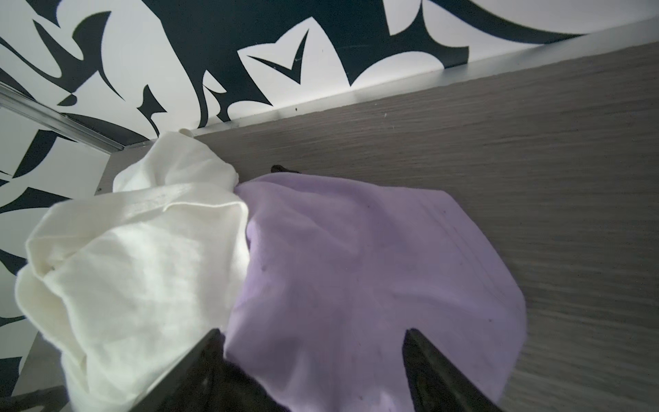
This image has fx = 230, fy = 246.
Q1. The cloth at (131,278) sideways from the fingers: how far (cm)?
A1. 10.6 centimetres left.

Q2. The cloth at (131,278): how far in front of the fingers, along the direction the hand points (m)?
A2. ~0.044 metres.

